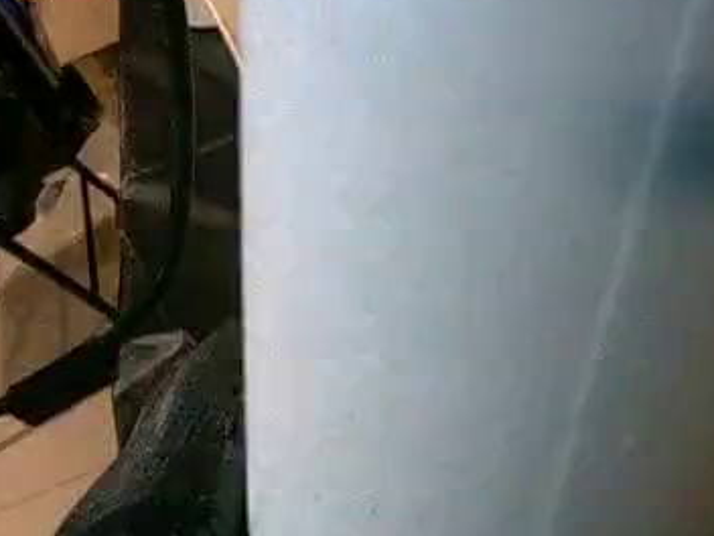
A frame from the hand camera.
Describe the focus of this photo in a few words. Blurry and soft overall.
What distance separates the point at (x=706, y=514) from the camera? About 57mm.
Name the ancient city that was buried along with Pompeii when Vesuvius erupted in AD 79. Herculaneum.
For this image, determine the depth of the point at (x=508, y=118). It's 44mm away.
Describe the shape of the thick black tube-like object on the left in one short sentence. It is long and curved, bending toward the lower left.
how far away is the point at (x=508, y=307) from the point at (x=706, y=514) It's about 24mm.
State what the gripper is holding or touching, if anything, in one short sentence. No gripper can be clearly made out, so I can't tell whether it is holding or touching anything.
